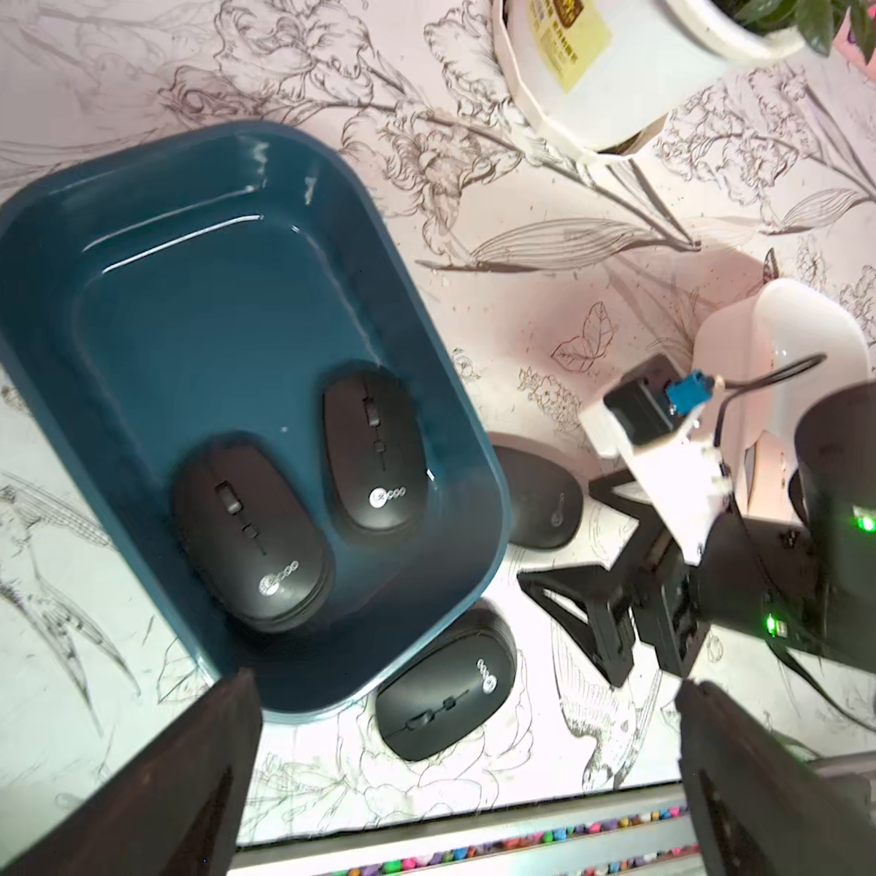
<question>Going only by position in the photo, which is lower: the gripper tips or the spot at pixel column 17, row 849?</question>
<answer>the spot at pixel column 17, row 849</answer>
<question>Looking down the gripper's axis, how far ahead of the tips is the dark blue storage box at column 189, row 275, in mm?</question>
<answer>210 mm</answer>
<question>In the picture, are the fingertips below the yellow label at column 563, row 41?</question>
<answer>yes</answer>
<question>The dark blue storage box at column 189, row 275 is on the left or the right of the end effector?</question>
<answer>left</answer>
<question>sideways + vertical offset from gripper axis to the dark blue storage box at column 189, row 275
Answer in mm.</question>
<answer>151 mm left; 38 mm up</answer>
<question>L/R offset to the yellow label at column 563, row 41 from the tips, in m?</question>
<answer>0.058 m right</answer>
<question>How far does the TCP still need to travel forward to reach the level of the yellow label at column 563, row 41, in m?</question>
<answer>0.313 m</answer>
